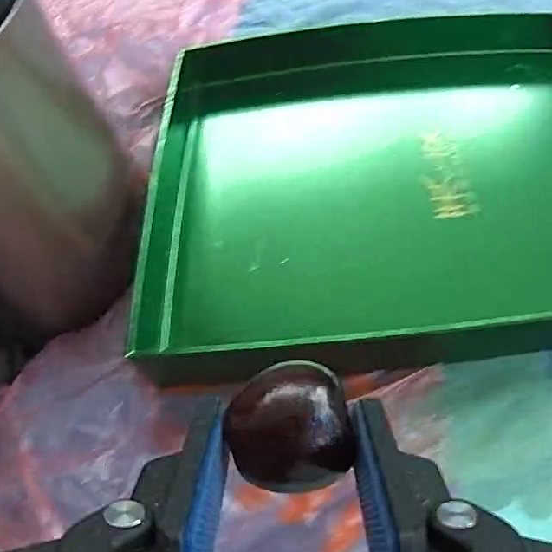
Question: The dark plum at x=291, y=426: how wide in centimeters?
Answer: 2.6 cm.

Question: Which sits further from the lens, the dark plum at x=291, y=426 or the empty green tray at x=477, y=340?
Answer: The empty green tray.

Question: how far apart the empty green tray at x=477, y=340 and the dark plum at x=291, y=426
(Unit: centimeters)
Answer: 12.3 cm.

